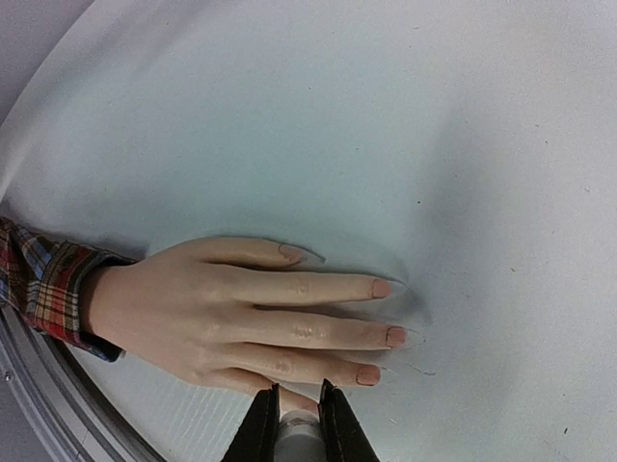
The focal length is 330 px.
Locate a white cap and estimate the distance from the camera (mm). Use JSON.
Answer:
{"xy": [301, 431], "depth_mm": 75}

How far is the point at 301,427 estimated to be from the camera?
0.08m

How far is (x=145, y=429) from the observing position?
0.19 m

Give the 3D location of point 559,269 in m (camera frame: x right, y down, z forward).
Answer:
(0.147, 0.022, 0.149)

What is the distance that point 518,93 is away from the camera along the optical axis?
7.25 inches

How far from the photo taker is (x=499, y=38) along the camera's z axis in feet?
0.66

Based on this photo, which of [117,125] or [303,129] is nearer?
[303,129]

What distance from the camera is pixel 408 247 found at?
0.585 feet

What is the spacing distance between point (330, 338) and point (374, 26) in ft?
0.78

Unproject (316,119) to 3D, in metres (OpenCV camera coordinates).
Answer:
(0.010, -0.077, 0.218)

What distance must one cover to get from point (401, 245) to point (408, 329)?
0.05 meters

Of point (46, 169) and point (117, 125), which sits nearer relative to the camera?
point (117, 125)

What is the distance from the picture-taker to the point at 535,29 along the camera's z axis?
19.4 cm

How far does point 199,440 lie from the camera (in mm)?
177

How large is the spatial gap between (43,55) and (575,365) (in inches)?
32.62

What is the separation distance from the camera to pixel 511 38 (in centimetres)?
19.7

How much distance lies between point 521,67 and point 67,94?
19.91 inches

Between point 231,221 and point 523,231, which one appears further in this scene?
point 231,221
